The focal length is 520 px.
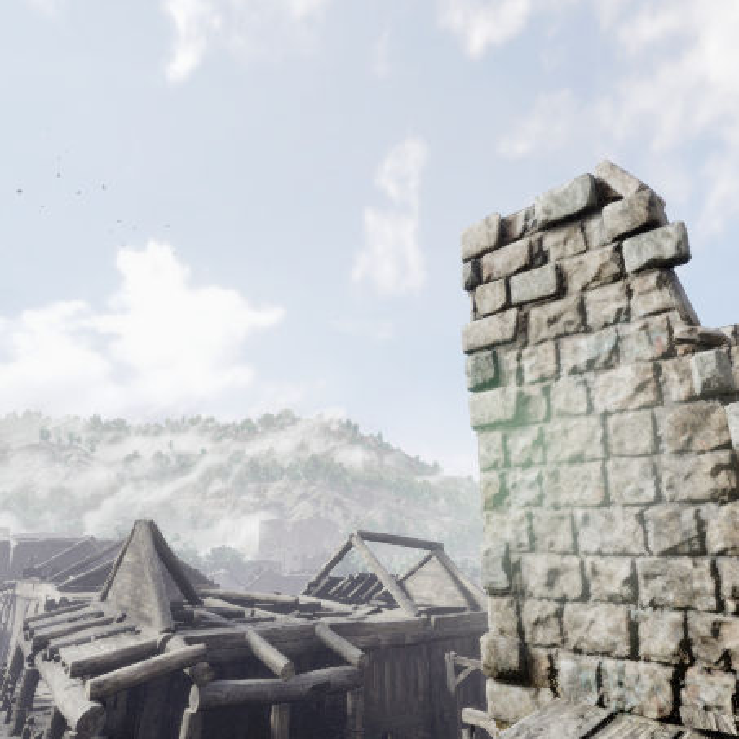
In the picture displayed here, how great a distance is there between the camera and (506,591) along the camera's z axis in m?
4.98

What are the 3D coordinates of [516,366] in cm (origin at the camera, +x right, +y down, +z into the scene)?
(154, -1, 551)

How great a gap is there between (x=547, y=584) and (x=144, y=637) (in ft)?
45.1

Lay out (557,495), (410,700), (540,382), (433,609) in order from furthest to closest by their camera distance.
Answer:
1. (433,609)
2. (410,700)
3. (540,382)
4. (557,495)

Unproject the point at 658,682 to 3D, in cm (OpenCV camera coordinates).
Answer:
(229, 250, 401)

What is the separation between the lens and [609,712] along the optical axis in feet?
13.6

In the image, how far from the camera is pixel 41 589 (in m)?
26.7

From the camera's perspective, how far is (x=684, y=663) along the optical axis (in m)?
3.94

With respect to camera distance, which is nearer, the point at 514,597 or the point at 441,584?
the point at 514,597

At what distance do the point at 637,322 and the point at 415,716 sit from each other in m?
17.2

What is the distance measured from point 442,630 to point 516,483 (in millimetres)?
16121

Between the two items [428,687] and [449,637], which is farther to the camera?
[449,637]

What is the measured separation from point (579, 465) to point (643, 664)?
1.68 m

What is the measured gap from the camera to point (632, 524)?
4421 millimetres

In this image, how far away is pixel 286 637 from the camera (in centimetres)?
1523

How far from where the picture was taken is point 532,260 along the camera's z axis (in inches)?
223

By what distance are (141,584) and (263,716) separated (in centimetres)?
560

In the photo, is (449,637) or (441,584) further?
(441,584)

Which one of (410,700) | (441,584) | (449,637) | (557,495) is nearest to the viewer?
(557,495)

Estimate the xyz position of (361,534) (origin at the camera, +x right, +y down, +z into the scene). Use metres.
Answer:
(-0.37, 7.58, 23.37)

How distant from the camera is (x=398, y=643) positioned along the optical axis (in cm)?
1745

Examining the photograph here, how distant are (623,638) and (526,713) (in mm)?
1161

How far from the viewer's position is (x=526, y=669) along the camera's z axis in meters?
4.66
